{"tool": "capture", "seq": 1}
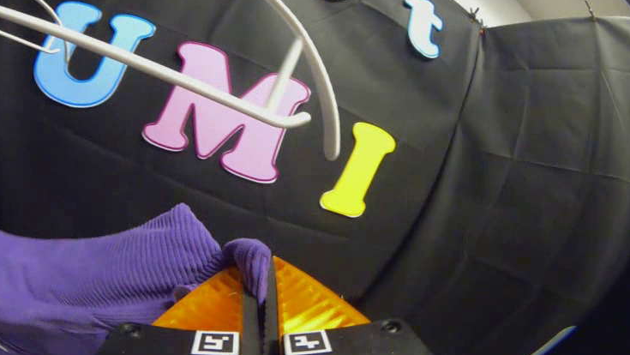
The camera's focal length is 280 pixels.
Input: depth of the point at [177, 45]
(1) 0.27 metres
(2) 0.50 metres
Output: (2) 0.50 metres
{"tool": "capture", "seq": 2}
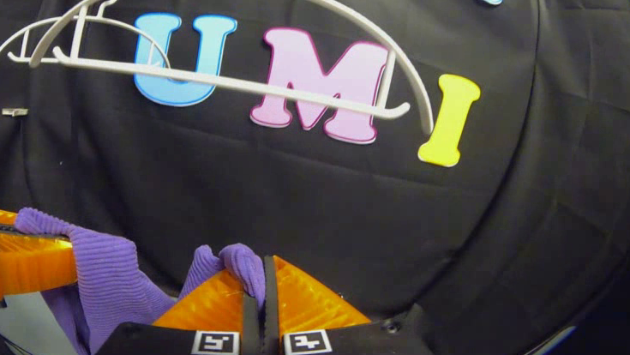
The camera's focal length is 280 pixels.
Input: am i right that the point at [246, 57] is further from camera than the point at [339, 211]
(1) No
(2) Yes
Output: (1) No
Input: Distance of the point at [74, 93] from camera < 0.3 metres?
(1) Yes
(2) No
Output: (2) No
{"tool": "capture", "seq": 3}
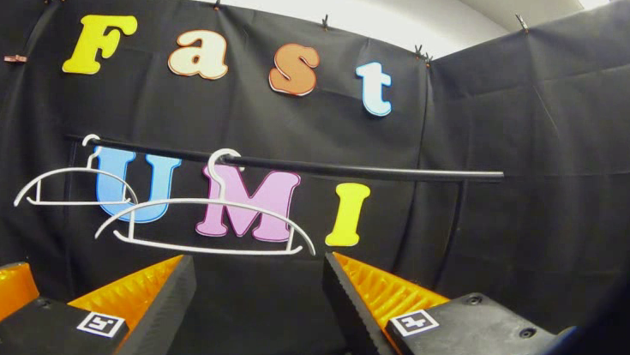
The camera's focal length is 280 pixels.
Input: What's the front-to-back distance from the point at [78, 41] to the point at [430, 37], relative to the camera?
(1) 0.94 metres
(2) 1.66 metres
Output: (1) 0.94 metres
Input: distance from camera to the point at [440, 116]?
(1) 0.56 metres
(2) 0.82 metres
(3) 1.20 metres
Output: (3) 1.20 metres
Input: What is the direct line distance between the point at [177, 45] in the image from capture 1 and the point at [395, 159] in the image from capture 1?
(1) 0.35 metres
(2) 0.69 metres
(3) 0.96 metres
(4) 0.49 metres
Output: (2) 0.69 metres
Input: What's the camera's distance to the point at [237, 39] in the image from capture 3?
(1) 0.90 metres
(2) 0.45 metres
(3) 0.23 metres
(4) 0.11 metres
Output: (1) 0.90 metres
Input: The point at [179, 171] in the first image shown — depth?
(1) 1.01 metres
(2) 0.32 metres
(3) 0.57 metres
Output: (3) 0.57 metres
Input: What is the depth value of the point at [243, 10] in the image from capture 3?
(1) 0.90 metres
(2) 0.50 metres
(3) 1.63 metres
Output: (1) 0.90 metres
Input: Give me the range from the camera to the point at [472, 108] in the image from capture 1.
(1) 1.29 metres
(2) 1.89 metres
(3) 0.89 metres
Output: (3) 0.89 metres
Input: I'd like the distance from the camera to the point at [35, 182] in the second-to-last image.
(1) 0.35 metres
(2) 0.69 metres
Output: (2) 0.69 metres
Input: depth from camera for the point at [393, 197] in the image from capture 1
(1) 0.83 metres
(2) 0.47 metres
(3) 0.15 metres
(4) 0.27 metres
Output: (1) 0.83 metres
